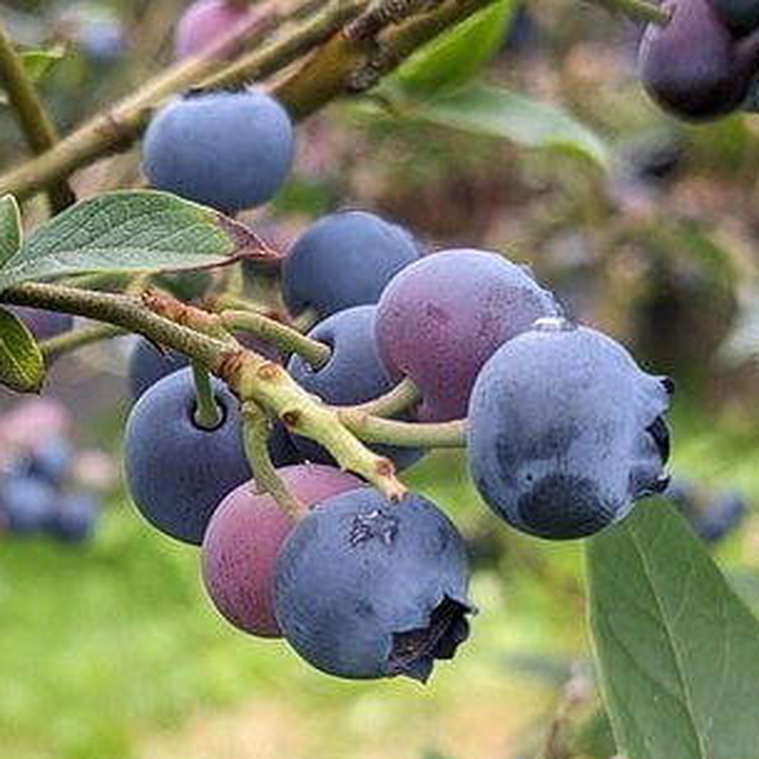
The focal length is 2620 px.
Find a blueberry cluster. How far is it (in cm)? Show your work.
Location: (352, 528)
Endpoints: (167, 533), (625, 354)
Apparent size = √((625 - 167)² + (533 - 354)²) = 492 px
True size ≈ 3.5 cm
Depth = focal length × true size / apparent size = 2620 × 3.5 / 492 = 18.6 cm
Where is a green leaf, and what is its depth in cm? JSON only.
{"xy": [130, 240], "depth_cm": 19.1}
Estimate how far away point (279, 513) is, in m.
0.189
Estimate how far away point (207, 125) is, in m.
0.232
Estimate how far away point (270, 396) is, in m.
0.182
